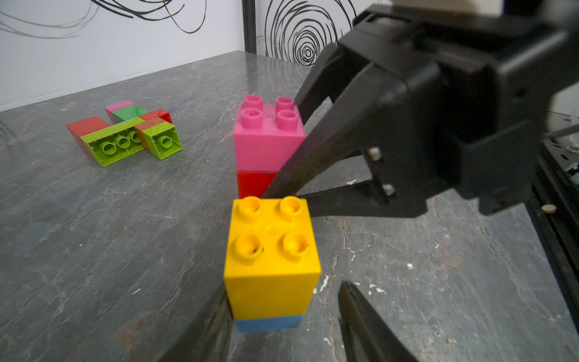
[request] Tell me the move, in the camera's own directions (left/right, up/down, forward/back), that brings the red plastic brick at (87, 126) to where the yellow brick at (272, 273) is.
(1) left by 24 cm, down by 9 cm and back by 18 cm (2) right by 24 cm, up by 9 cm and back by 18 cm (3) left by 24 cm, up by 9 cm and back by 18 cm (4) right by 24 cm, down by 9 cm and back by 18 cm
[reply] 4
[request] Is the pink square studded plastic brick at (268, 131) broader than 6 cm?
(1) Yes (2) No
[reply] 2
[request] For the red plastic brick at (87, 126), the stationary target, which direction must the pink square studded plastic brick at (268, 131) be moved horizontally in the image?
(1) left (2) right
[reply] 1
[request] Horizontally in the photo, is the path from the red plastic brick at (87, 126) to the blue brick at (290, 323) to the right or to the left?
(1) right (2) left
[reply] 1
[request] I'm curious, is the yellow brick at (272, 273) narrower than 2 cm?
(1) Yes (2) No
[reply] 2
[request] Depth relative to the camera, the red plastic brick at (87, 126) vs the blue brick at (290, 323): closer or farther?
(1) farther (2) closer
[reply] 1
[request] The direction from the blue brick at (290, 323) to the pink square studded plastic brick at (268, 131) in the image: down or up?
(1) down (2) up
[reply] 2
